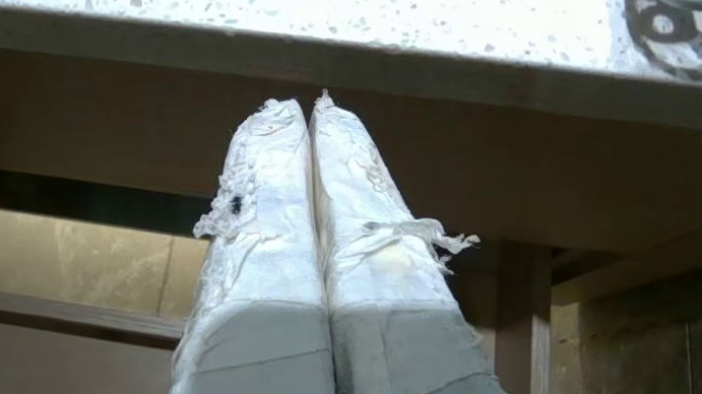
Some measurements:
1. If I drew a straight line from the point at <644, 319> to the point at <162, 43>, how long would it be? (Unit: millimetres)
618 millimetres
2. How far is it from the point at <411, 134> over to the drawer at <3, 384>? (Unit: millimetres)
620 millimetres
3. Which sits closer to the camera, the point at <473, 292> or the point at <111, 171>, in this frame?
The point at <111, 171>
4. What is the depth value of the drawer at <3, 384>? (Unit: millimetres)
724 millimetres
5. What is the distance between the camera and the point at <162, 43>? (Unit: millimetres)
300 millimetres
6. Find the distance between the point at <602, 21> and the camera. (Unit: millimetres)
304 millimetres
